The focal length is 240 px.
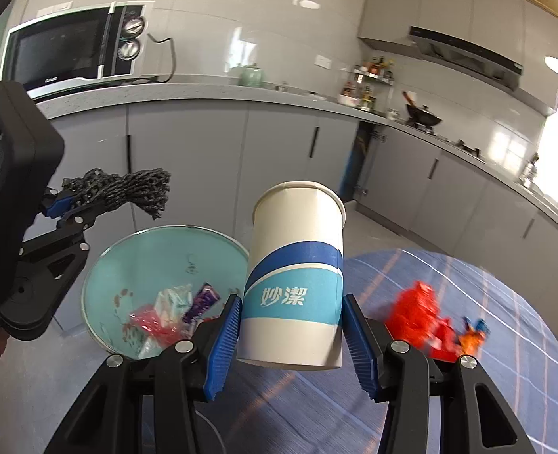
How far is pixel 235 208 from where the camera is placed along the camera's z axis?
0.955 m

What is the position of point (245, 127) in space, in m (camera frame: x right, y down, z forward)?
(-0.116, -0.339, 0.785)

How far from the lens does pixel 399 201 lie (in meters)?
1.658

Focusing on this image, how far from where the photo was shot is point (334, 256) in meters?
0.119

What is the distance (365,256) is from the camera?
33.5 cm

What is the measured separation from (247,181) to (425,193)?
4.219ft

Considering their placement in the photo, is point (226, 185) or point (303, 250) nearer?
point (303, 250)

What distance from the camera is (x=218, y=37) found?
0.995 meters

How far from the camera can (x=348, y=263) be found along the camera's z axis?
312 mm

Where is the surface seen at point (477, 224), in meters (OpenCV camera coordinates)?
(1.343, -0.035, 1.264)

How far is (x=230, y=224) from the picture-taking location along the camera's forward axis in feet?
3.206

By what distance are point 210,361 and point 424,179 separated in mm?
1786

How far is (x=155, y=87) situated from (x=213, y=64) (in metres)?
0.803

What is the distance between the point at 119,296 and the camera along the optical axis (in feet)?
0.982

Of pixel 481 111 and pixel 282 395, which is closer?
pixel 282 395

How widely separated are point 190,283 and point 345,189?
1.615 m

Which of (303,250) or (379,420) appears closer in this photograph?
(303,250)
